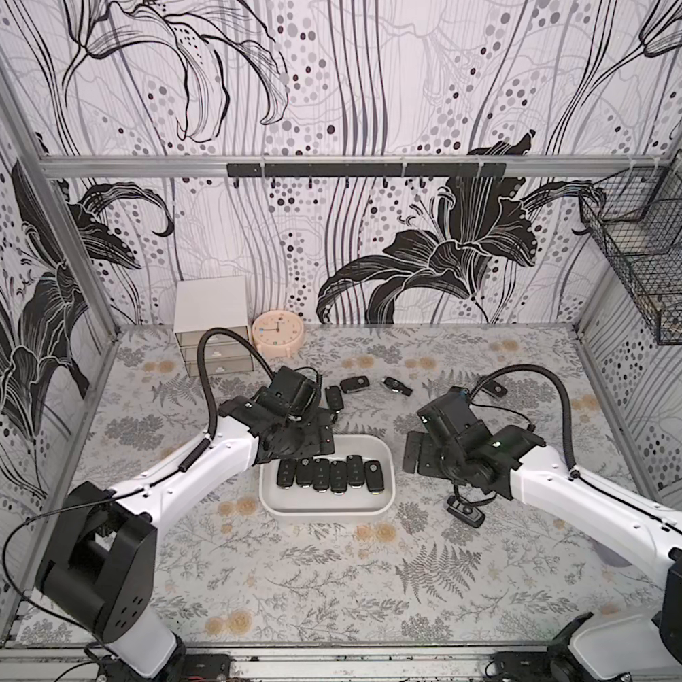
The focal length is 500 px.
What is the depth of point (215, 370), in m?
1.108
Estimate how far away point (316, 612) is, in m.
0.819
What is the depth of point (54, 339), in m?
1.024
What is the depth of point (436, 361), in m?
1.169
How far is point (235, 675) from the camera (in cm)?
76.7
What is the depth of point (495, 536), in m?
0.899
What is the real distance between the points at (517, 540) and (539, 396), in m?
0.350
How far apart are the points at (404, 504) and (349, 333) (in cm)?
46.5
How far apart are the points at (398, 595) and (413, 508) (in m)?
0.162
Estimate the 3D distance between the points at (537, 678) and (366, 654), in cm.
25.5
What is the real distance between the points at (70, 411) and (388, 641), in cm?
80.0
